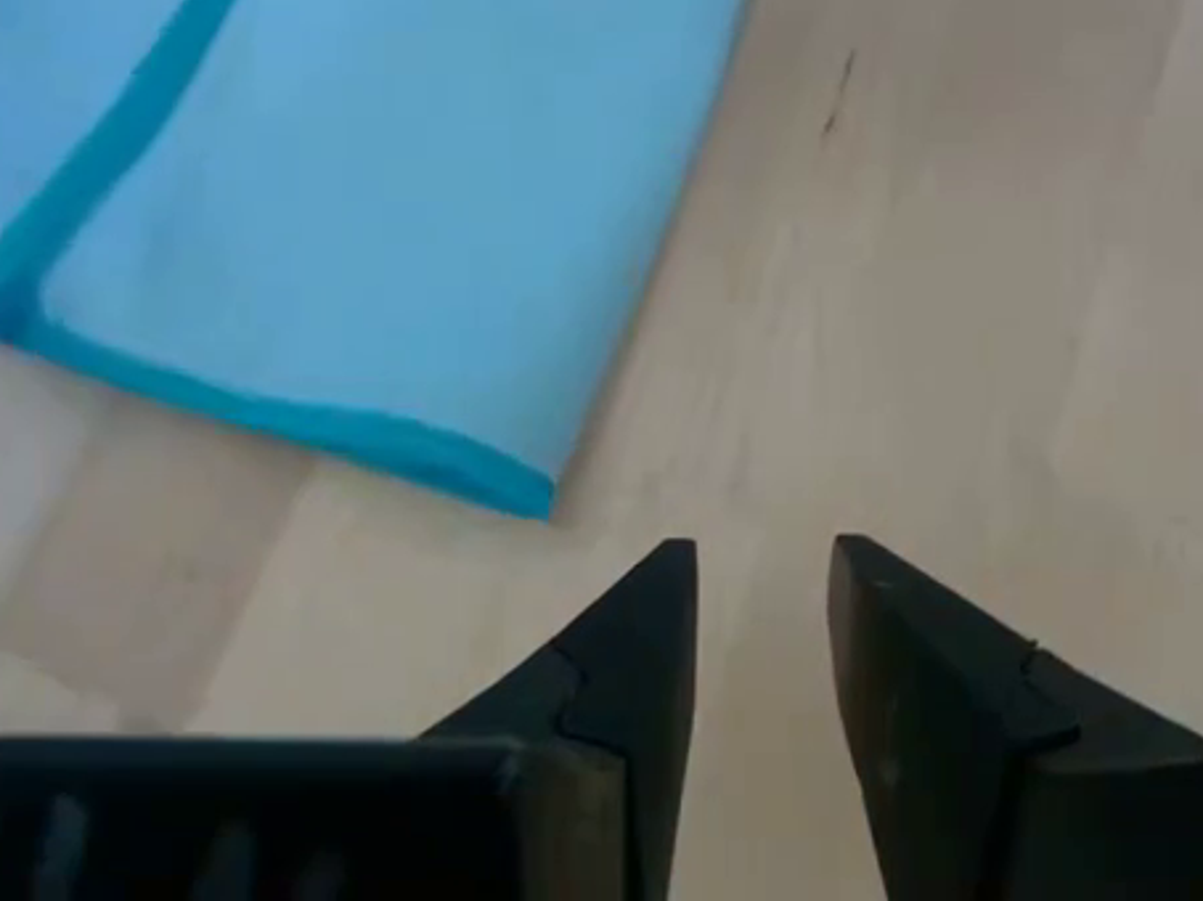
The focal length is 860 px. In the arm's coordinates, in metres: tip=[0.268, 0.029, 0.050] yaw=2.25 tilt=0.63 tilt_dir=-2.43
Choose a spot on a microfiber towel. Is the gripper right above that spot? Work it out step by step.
Microfiber towel: pixel (276, 173)
Going straight down, the gripper lands at: (750, 617)
Gap right in the picture ≈ -0.106 m
Gap up in the picture ≈ 0.100 m
Picture right, in the arm's axes = (cos(yaw), sin(yaw)) = (cos(2.25), sin(2.25)) = (-0.628, 0.778)
Picture up, in the arm's axes = (-sin(yaw), cos(yaw)) = (-0.778, -0.628)
Move = gap right × picture right + gap up × picture up = -0.106 × (-0.628, 0.778) + 0.100 × (-0.778, -0.628) = (-0.011, -0.145) m
Target = tip + move = (0.268, 0.029) + (-0.011, -0.145) = (0.257, -0.116) m
Distance to move = √((-0.011)² + (-0.145)²) = 0.145 m
Lined up (within 0.02 m)? 0.145 ≥ 0.02, so no
